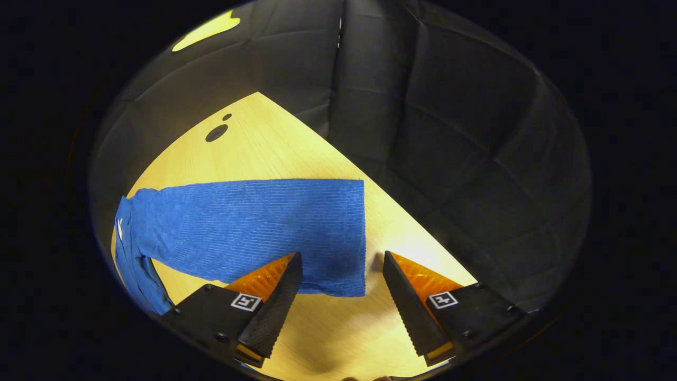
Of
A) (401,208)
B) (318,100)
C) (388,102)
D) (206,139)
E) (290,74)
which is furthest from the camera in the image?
(318,100)

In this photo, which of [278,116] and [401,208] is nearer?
[401,208]

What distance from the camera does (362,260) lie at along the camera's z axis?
145 millimetres

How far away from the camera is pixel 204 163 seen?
8.78 inches

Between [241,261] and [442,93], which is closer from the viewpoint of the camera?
[241,261]

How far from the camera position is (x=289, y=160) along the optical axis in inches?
8.47

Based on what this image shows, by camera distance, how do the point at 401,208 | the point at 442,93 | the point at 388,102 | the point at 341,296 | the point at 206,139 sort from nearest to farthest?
the point at 341,296, the point at 401,208, the point at 206,139, the point at 442,93, the point at 388,102

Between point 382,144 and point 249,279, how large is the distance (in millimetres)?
634

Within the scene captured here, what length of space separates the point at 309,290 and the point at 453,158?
1.719ft

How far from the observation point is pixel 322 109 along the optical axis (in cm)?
59.4

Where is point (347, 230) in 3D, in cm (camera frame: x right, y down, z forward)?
(0.8, 3.9, 16.1)

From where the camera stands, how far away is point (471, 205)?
458 mm

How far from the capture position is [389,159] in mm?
647

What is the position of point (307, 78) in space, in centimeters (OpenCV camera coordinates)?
(-10.6, -43.7, 42.4)

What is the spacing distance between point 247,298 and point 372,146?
0.672 metres

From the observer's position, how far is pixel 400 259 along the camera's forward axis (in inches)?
4.77

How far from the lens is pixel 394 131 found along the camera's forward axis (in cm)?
53.3

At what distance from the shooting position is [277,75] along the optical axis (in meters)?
0.353

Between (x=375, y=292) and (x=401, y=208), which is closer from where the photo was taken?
(x=375, y=292)

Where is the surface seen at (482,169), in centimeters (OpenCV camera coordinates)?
(41.6, -8.5, 35.5)

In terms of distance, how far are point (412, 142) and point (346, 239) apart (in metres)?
0.485

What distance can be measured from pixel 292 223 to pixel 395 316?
0.150 meters

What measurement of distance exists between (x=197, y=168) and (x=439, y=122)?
1.943 feet
